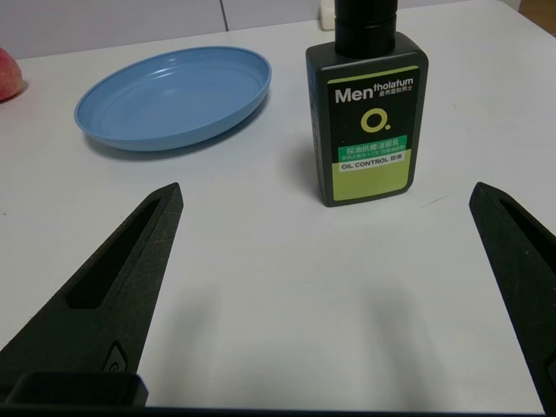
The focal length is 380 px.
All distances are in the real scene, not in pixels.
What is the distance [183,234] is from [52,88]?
0.376 metres

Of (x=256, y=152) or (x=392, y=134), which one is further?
(x=256, y=152)

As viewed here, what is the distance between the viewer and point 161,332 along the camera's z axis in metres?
0.212

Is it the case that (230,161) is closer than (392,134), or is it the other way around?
(392,134)

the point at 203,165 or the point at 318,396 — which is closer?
the point at 318,396

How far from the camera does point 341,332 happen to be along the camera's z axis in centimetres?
19.6

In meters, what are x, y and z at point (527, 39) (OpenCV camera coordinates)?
(0.290, -0.196, 0.421)

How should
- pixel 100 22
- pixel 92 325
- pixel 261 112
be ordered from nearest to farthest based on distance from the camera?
pixel 92 325, pixel 261 112, pixel 100 22

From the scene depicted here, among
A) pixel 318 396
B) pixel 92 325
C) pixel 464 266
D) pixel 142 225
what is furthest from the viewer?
pixel 464 266

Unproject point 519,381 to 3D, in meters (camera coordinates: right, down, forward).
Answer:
(0.109, 0.079, 0.164)

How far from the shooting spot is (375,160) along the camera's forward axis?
0.778ft

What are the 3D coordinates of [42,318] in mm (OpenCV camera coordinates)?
(-44, 21, 72)

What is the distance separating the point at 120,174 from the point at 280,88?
0.191 meters

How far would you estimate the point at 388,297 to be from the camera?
0.206 metres

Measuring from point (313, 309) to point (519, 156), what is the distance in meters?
0.202

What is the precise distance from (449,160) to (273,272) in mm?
164

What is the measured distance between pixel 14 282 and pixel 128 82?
27.2cm

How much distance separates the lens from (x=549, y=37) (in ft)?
1.364

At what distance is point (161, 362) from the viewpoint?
0.199 m

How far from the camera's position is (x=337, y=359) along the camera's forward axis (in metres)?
0.185

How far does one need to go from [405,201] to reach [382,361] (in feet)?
0.388

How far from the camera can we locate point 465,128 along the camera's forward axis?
31.1cm

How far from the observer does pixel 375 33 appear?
187 mm
